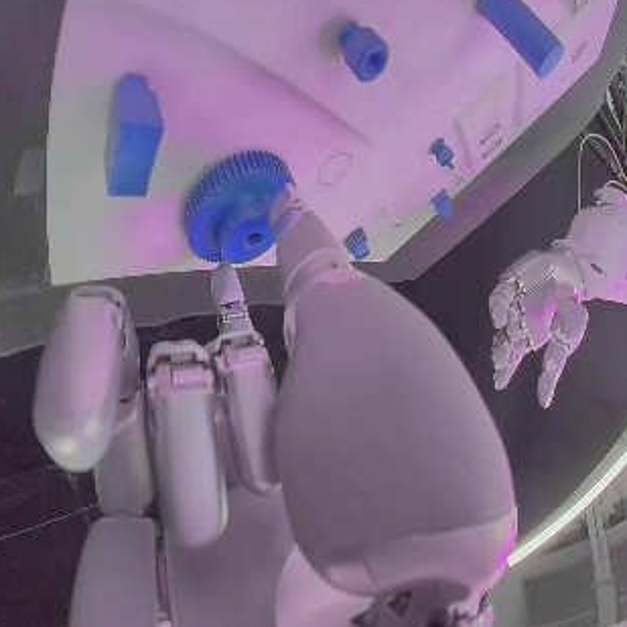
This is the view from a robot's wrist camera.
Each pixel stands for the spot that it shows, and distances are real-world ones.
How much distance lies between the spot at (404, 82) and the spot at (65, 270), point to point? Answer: ~18.2cm.
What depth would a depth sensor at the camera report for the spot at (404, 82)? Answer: ~11.1cm.
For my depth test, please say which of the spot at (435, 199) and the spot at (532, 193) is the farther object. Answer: The spot at (532, 193).
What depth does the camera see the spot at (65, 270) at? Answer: ~10.0cm.
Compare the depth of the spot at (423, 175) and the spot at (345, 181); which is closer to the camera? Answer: The spot at (345, 181).
